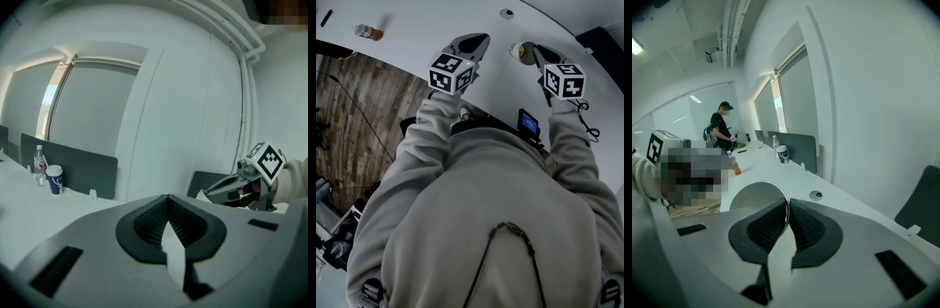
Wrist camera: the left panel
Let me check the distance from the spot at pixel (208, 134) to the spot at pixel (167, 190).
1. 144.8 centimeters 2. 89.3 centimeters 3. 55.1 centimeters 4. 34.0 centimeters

3

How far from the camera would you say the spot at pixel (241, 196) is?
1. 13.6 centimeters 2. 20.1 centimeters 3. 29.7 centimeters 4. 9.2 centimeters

1

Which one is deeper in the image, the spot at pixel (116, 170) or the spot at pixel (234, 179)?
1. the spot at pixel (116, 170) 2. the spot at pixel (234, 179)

1

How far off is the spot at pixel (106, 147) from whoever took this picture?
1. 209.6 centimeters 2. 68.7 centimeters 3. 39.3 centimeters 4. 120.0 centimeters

2

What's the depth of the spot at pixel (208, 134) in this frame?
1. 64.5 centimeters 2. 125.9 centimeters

1

